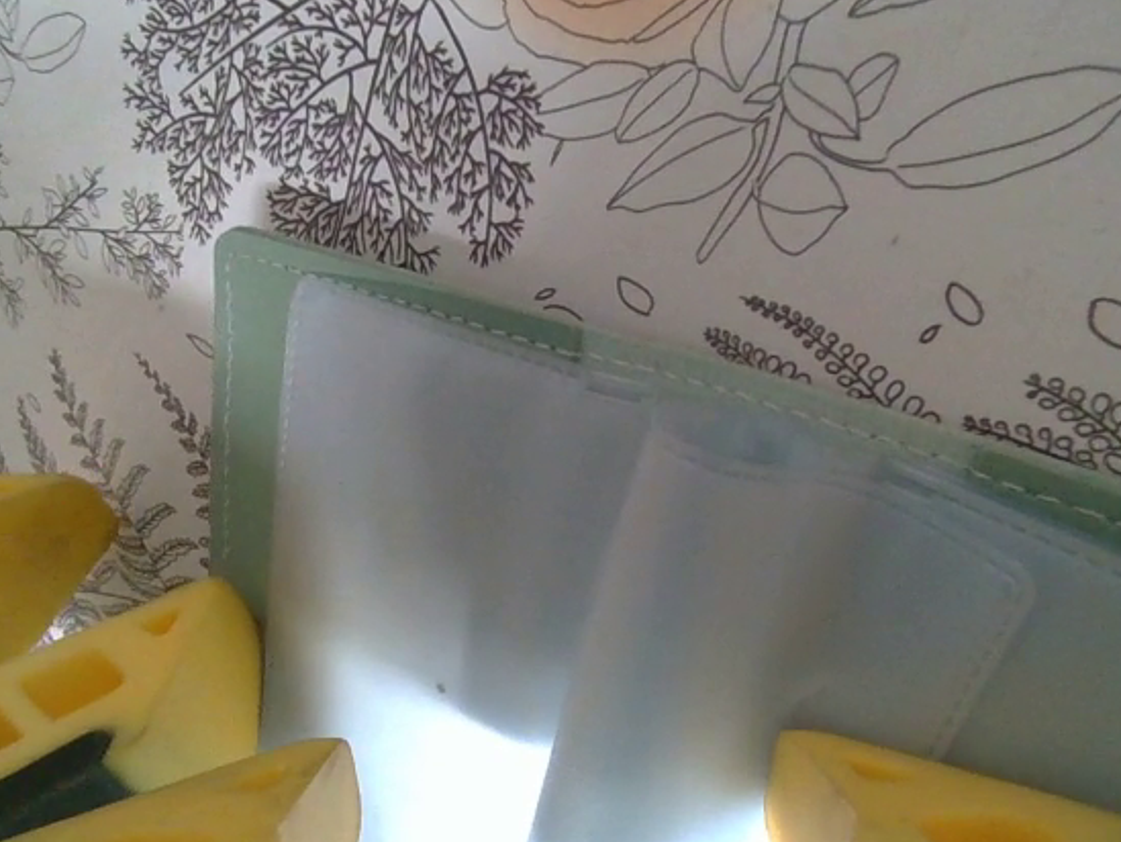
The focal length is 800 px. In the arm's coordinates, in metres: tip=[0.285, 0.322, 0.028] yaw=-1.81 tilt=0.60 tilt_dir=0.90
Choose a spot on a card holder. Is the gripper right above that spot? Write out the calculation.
Card holder: at (562, 585)
Going straight down, the gripper lands at: (609, 731)
Offset right in the picture ≈ -0.008 m
Offset up in the picture ≈ 0.019 m
Picture right, in the arm's axes = (cos(yaw), sin(yaw)) = (cos(-1.81), sin(-1.81)) = (-0.237, -0.972)
Picture up, in the arm's axes = (-sin(yaw), cos(yaw)) = (0.972, -0.237)
Move = offset right · picture right + offset up · picture up = -0.008 · (-0.237, -0.972) + 0.019 · (0.972, -0.237) = (0.020, 0.003) m
New position = tip + move = (0.285, 0.322) + (0.020, 0.003) = (0.305, 0.325) m
Length of the move = √(0.020² + 0.003²) = 0.02022 m
Lined up (within 0.02 m)? 0.02022 ≥ 0.02, so no
